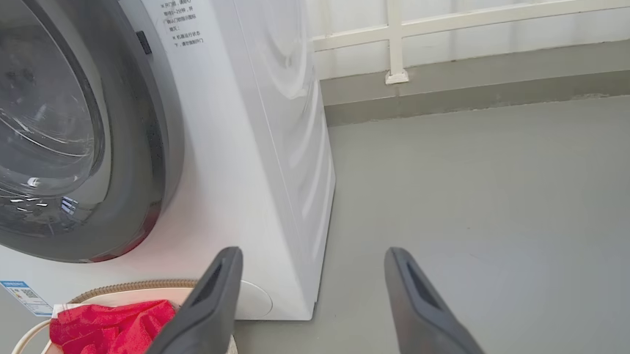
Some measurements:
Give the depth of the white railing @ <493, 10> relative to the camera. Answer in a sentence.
The camera is separated from the white railing @ <493, 10> by 977 mm.

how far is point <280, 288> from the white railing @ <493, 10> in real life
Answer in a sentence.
Point <280, 288> lies at a distance from the white railing @ <493, 10> of about 925 mm.

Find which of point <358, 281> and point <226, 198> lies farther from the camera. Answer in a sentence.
Of point <358, 281> and point <226, 198>, the one sitting further away is point <358, 281>.

